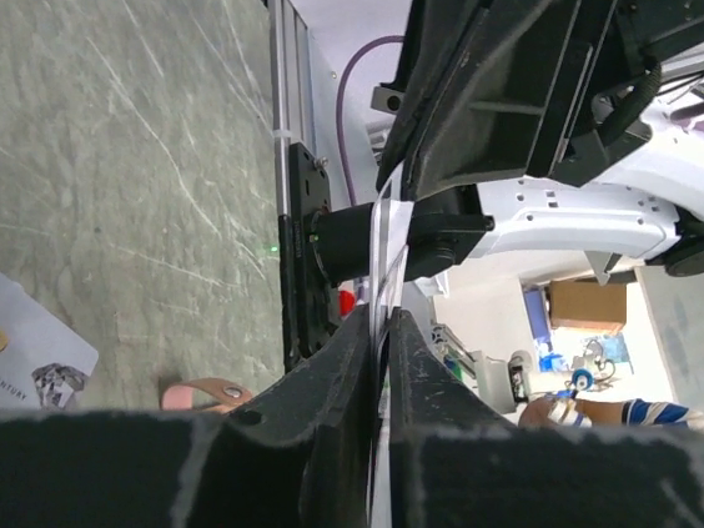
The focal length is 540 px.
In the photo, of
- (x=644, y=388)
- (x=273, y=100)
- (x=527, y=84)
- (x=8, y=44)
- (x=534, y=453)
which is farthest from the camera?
(x=644, y=388)

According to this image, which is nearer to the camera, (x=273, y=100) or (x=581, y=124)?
(x=581, y=124)

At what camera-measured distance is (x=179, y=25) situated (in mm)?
370

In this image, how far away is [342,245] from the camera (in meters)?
0.46

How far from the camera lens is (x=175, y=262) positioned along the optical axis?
1.021ft

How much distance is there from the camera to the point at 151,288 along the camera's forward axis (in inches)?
11.32

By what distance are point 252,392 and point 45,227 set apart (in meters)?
0.17

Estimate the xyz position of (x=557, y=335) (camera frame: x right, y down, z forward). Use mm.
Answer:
(978, 338, 2484)

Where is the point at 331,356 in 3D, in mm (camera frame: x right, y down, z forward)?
(-4, 18, 104)

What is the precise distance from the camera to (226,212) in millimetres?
374

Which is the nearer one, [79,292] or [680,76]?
[79,292]

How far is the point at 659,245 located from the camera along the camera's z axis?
0.44 m

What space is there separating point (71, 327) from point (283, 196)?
0.25m

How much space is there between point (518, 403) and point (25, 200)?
1.06 metres

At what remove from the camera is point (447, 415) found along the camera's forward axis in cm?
7.7

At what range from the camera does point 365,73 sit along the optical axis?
27.42 inches

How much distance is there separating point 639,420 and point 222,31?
1167 mm

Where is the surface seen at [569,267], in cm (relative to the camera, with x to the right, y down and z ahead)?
(101.1, 1.7, 241.0)

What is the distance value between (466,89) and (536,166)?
0.220 ft

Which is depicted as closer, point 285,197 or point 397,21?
point 285,197

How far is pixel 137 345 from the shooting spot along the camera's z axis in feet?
0.89

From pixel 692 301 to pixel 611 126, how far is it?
258.8 cm

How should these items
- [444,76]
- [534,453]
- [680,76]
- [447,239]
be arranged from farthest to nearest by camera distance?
[680,76] > [447,239] > [444,76] > [534,453]
